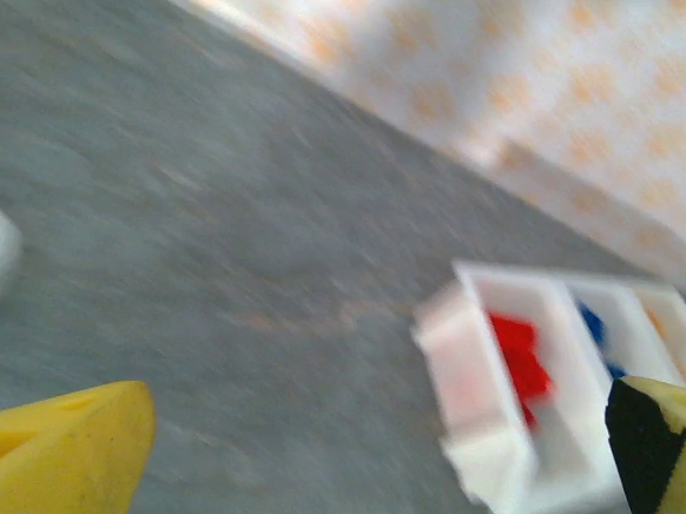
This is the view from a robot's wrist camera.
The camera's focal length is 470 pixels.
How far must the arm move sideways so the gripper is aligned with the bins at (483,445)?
It comes to 75 mm right.
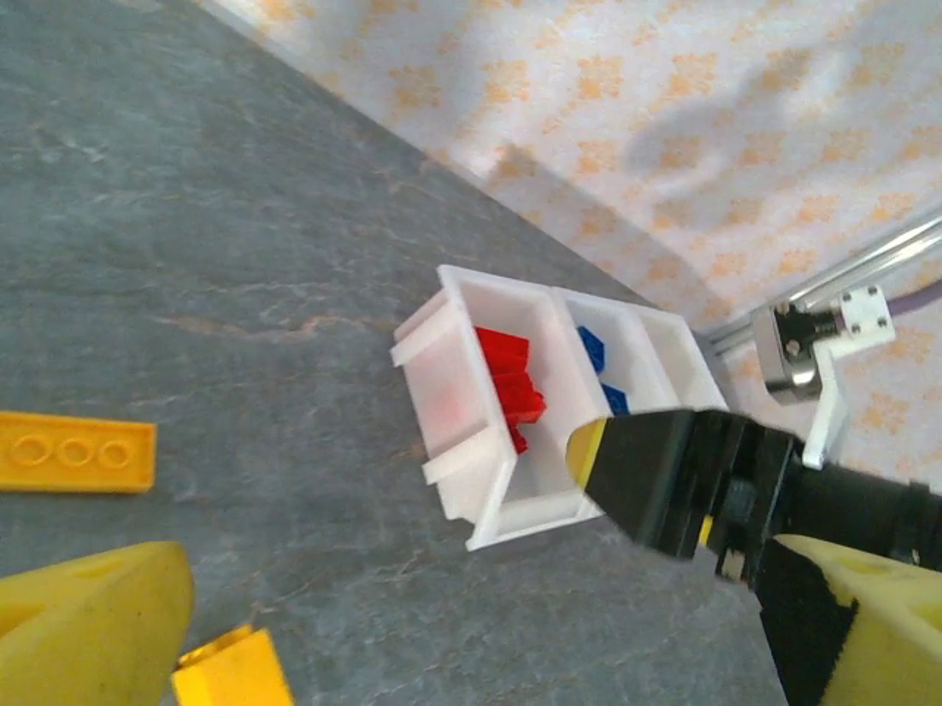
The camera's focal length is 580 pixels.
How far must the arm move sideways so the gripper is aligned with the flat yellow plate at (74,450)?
It comes to 178 mm left.
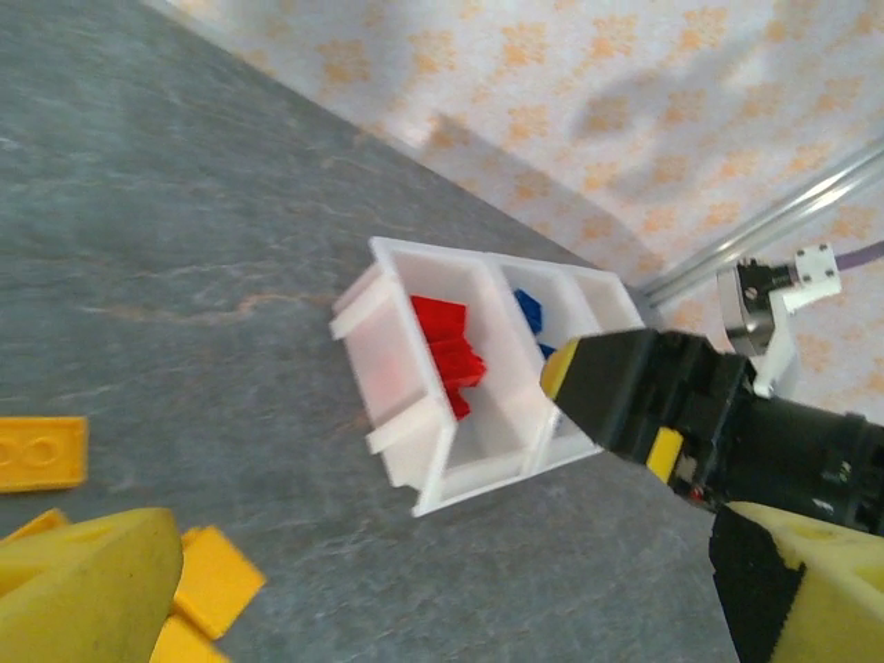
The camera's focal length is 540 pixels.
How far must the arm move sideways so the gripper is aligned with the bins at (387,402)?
It comes to 38 mm left.
